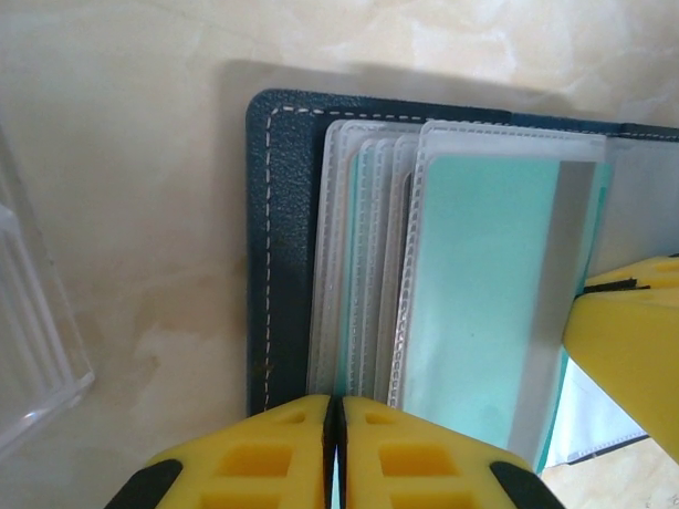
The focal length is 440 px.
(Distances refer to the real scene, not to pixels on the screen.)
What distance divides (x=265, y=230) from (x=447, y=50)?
55 mm

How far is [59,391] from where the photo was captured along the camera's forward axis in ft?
0.246

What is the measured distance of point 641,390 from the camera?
89 mm

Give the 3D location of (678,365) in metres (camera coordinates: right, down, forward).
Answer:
(0.064, 0.021, 0.082)

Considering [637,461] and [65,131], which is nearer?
[65,131]

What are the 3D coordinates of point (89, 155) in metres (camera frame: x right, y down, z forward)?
(-0.040, -0.016, 0.069)

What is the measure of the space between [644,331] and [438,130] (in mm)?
59

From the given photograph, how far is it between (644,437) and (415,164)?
0.495 ft

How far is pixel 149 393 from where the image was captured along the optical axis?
82 mm

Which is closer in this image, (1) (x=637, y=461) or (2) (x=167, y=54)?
(2) (x=167, y=54)

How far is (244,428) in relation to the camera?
73 millimetres

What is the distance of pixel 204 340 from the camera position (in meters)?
0.084

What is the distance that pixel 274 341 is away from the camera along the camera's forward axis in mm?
83

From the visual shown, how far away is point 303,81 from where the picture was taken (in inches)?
3.20

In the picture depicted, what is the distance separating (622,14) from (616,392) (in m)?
0.094

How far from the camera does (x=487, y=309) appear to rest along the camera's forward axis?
9.6cm

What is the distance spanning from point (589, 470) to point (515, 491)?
12.7cm

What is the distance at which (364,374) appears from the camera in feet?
0.287

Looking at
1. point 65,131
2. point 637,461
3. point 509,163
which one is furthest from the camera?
point 637,461

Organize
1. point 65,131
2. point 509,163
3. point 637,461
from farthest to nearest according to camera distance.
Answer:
1. point 637,461
2. point 509,163
3. point 65,131

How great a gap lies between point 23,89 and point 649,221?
0.484 feet

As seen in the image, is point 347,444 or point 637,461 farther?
point 637,461

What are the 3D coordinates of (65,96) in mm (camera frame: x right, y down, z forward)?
(-42, -24, 66)
